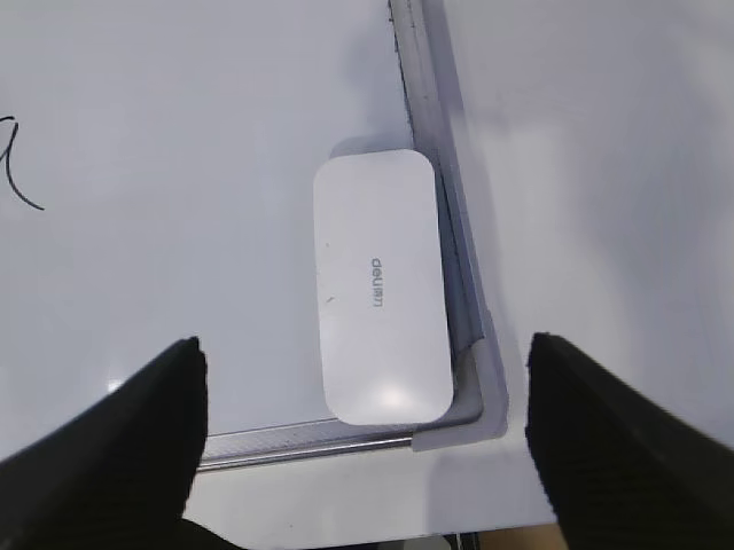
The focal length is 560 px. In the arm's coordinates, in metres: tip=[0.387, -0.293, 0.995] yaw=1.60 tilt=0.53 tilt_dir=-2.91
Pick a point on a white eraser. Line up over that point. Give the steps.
White eraser: at (377, 287)
Spot straight below the gripper: (394, 335)
Error right in the image ≈ -0.007 m
Error up in the image ≈ 0.022 m
Image right, in the arm's axes = (cos(yaw), sin(yaw)) = (cos(1.60), sin(1.60)) = (-0.029, 1.000)
Image up, in the arm's axes = (-sin(yaw), cos(yaw)) = (-1.000, -0.029)
Move = error right × image right + error up × image up = -0.007 × (-0.029, 1.000) + 0.022 × (-1.000, -0.029) = (-0.022, -0.008) m
New position = tip + move = (0.387, -0.293) + (-0.022, -0.008) = (0.365, -0.301) m
Distance to move = √((-0.022)² + (-0.008)²) = 0.023 m
Lined up already (within 0.02 m)? 0.023 ≥ 0.02, so no
